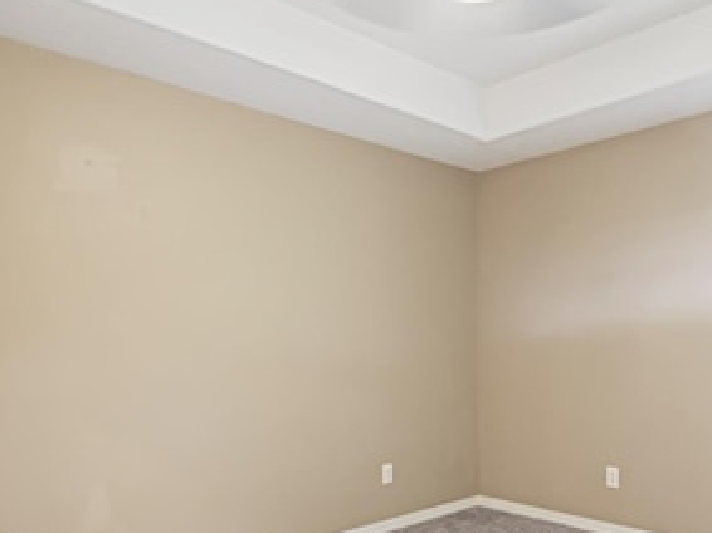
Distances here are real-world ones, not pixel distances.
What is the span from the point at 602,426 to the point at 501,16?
102 inches

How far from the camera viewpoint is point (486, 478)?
180 inches

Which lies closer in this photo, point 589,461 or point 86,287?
point 86,287

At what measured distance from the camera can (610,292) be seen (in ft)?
13.0

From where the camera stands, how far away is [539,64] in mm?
3750

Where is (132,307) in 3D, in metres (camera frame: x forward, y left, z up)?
(3.23, 0.99, -0.21)

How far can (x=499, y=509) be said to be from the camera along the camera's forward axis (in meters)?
4.42

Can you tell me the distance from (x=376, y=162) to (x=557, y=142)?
3.64 ft

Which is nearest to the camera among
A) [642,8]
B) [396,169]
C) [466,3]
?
[466,3]

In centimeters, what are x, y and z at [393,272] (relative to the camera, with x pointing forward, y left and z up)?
(431, -26, -6)

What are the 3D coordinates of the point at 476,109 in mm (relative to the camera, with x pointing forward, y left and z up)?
(4086, -736, 906)

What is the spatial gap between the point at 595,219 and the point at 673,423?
1303mm

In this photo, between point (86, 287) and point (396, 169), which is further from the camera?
point (396, 169)

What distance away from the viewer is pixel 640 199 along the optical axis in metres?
3.85

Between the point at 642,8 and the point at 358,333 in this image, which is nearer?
the point at 642,8

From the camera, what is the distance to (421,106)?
3.78 metres

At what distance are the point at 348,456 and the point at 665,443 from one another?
5.99ft

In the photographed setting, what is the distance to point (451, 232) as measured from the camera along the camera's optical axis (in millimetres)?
4685

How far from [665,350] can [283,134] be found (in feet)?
7.97

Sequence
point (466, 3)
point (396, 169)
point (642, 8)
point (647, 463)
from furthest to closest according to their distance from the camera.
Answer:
point (396, 169) > point (647, 463) > point (642, 8) > point (466, 3)

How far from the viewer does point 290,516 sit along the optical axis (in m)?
3.65

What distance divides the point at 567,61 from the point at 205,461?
279 centimetres

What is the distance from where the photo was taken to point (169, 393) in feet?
10.8
